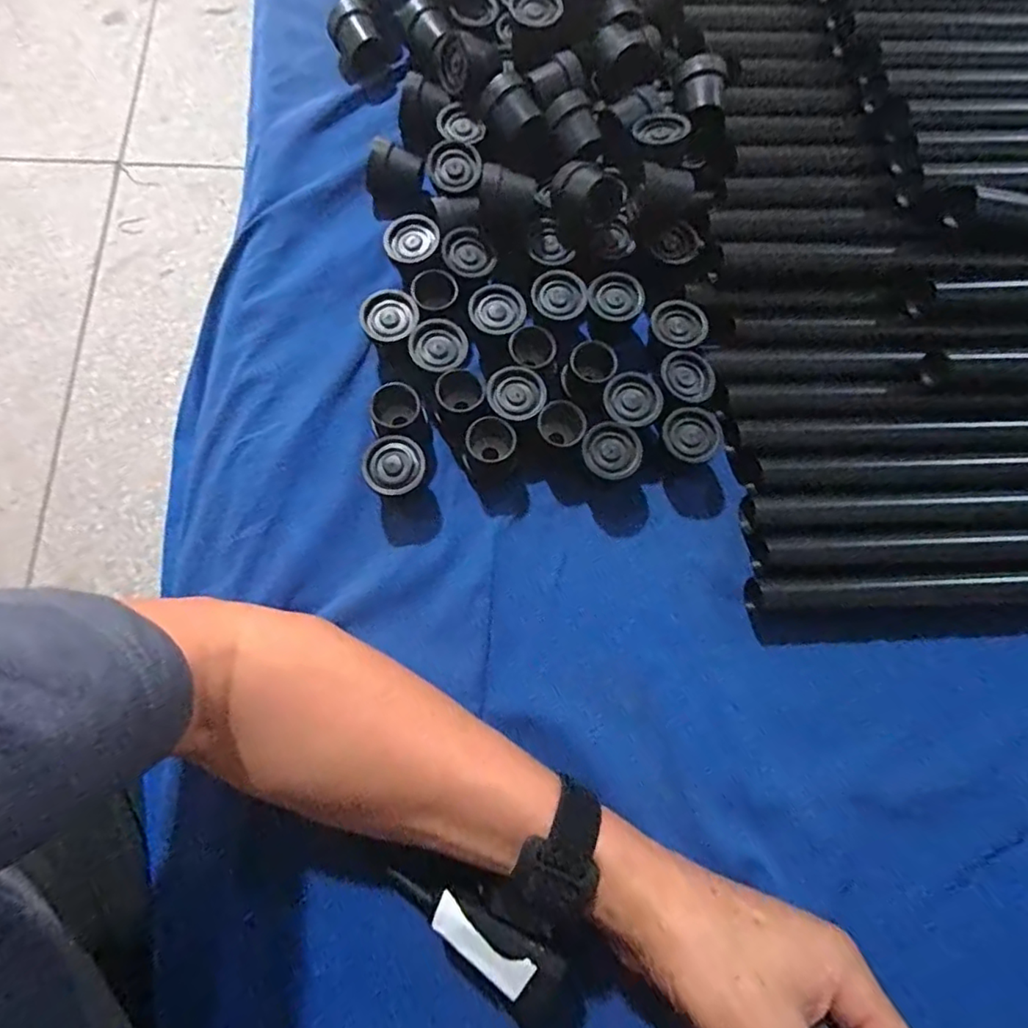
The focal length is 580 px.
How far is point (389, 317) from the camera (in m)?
0.359
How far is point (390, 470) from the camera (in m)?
0.334
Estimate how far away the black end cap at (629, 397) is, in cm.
36.8
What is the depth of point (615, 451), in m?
0.343
